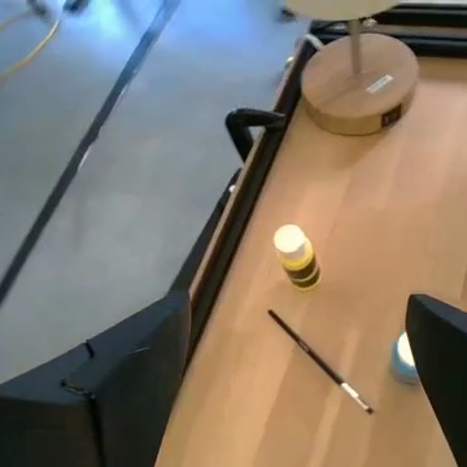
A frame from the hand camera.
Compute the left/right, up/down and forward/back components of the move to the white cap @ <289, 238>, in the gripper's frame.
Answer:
1.7 cm to the right, 7.1 cm down and 25.0 cm forward
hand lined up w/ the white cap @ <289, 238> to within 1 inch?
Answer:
no
